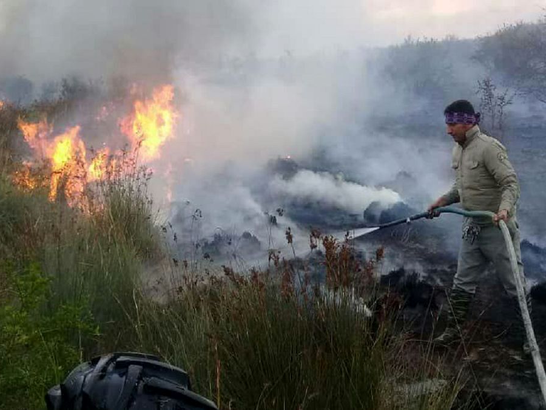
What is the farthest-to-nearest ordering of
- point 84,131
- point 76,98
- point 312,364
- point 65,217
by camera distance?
point 76,98, point 84,131, point 65,217, point 312,364

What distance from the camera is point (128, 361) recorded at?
150cm

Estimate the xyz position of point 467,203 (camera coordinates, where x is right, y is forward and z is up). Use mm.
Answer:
(1695, 4956, 10)

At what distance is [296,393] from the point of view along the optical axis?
8.79 feet

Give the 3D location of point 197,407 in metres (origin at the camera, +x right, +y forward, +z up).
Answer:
(-0.19, 1.42, -0.51)

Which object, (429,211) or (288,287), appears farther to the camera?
(429,211)

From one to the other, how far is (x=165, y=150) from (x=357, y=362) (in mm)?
8510

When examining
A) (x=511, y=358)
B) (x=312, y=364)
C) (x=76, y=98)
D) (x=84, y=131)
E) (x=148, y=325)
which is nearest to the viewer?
(x=312, y=364)

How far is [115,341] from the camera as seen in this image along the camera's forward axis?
3522 mm

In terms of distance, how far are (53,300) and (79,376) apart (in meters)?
2.55

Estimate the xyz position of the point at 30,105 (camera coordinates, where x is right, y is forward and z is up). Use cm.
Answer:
(-595, 1376, 243)

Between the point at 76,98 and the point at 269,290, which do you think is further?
the point at 76,98

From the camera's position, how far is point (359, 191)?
358 inches

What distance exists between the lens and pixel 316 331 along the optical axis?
9.65 ft

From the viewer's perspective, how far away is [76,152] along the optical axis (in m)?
9.38

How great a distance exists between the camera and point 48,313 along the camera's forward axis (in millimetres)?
3653

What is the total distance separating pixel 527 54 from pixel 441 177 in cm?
570

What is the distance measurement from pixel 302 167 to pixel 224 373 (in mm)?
8435

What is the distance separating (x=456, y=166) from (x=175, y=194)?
5180 millimetres

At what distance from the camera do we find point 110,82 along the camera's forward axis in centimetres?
1296

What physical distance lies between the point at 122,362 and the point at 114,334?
234cm

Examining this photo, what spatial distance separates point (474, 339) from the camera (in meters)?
4.69
